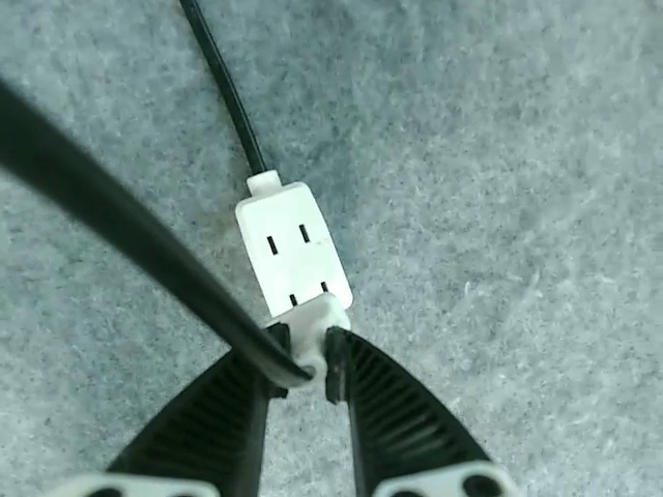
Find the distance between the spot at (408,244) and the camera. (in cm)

I'd estimate 19.3 cm.

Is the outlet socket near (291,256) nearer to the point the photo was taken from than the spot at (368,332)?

yes

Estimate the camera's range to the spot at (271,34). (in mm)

Roughly 169 mm.

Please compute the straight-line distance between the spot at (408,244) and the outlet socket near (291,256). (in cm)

Best guess: 5.4 cm.

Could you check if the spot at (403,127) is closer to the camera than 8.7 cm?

no

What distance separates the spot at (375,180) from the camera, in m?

It's roughly 0.186 m from the lens.

